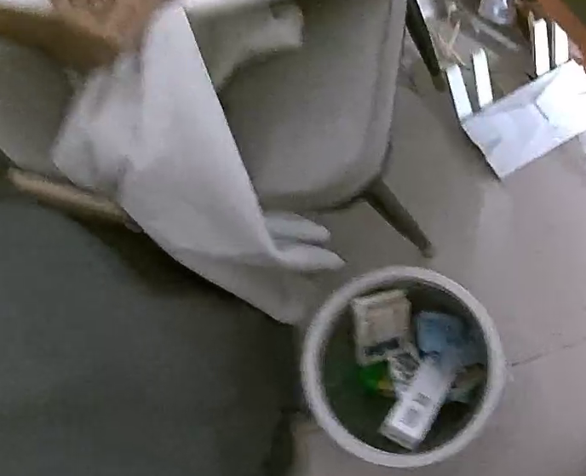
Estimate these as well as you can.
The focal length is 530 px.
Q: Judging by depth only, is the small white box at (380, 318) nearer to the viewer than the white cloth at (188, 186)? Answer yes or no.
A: No.
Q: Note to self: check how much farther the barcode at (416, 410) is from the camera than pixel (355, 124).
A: Around 9.6 cm.
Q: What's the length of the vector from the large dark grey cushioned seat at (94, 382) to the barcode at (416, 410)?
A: Around 39.6 cm.
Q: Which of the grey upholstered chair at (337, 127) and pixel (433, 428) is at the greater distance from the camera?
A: Pixel (433, 428).
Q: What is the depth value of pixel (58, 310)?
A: Around 52.7 cm.
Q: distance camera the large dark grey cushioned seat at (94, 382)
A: Around 55.1 cm.
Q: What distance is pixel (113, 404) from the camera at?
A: Around 56.8 cm.
